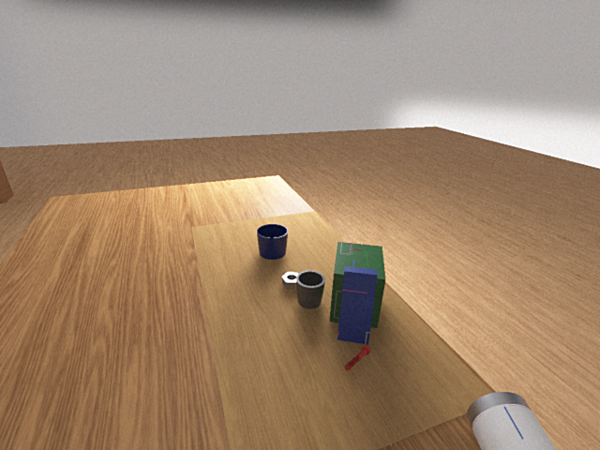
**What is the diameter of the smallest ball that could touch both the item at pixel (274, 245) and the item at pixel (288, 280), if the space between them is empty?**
8 cm

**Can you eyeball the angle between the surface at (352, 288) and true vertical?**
13 deg

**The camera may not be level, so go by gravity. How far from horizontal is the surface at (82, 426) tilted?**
0 deg

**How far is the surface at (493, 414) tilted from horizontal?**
41 deg

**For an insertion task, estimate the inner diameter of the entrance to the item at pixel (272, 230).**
7 cm

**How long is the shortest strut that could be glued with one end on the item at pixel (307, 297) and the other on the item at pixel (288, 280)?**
2 cm

